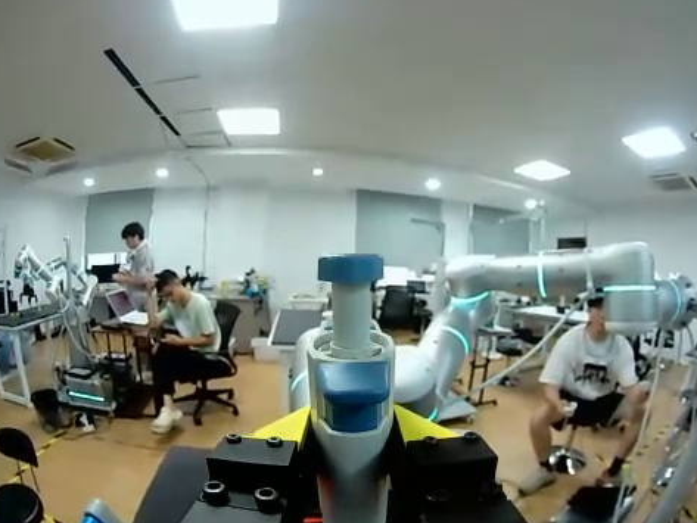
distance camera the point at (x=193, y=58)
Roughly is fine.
1.6 meters.
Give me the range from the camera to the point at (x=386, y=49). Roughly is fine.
1.7 meters.
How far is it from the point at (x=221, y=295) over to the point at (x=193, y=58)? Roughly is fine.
2.9 meters.
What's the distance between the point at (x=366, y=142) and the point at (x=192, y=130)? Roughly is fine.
2.0 meters.
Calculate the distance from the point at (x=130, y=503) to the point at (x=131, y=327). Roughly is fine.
1.3 meters.
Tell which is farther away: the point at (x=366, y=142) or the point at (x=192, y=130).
The point at (x=366, y=142).
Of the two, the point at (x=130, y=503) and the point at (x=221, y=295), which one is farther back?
The point at (x=221, y=295).
